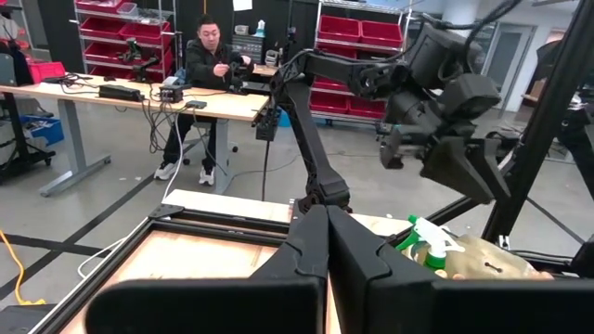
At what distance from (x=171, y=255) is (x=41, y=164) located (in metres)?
2.814

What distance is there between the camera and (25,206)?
205.4cm

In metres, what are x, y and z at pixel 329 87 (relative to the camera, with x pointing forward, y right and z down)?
(4.249, 0.430, -1.160)

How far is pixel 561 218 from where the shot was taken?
2751mm

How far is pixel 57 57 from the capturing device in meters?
4.061

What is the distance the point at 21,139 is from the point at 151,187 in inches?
41.44

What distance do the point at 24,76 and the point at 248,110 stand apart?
1.447 metres

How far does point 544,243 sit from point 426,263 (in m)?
2.587

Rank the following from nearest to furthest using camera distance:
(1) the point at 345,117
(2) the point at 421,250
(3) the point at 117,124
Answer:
1. (2) the point at 421,250
2. (3) the point at 117,124
3. (1) the point at 345,117

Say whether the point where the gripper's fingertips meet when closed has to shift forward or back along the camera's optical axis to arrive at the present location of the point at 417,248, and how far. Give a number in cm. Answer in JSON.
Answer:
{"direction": "forward", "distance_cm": 37.7}

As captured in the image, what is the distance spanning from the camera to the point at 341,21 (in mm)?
4056

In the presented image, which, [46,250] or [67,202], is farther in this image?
[67,202]

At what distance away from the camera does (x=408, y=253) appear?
1.589 ft

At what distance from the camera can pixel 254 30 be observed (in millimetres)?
4307

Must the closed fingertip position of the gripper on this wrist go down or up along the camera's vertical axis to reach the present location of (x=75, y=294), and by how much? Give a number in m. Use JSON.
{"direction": "down", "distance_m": 0.179}

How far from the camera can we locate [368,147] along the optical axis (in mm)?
3977

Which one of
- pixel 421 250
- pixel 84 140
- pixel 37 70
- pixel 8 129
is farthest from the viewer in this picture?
pixel 84 140

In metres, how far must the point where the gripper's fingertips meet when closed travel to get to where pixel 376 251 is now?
0.041

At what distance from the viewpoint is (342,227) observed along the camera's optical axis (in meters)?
0.085

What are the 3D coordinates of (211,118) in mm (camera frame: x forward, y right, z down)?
(2215, -652, -379)

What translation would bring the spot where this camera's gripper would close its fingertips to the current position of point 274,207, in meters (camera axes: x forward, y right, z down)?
(0.691, -0.077, 0.081)

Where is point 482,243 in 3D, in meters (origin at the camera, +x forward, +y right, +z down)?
(0.518, 0.317, 0.128)

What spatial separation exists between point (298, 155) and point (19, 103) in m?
2.611

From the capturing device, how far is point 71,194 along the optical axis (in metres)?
2.248

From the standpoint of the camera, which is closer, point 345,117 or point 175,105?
point 175,105

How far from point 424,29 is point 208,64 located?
7.101 feet
